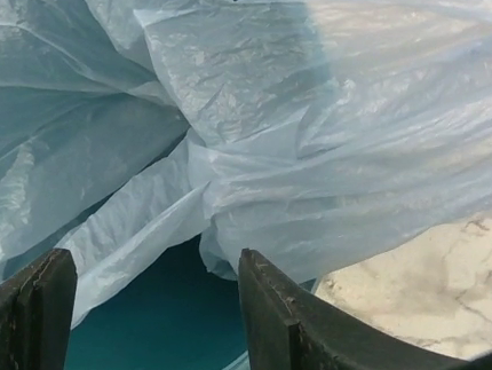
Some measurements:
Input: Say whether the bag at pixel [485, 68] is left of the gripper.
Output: no
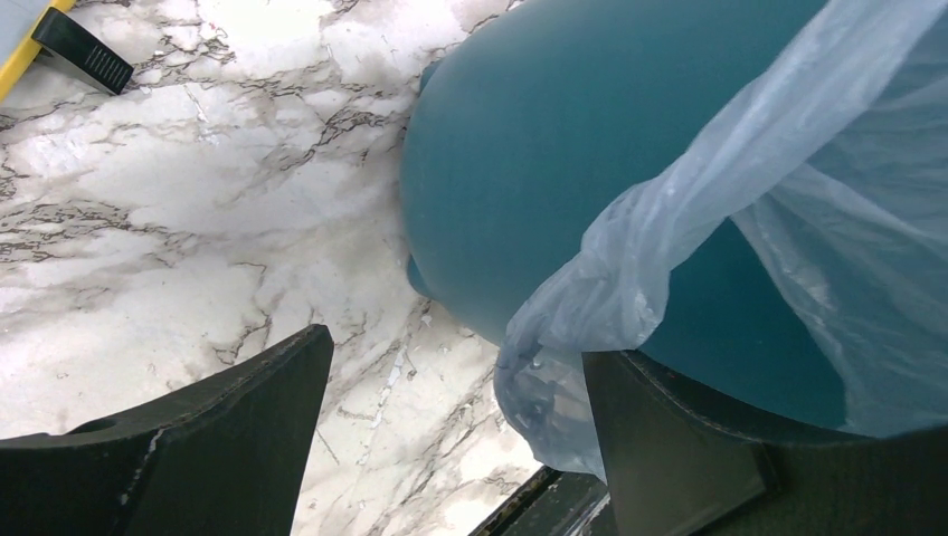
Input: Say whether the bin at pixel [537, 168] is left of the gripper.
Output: no
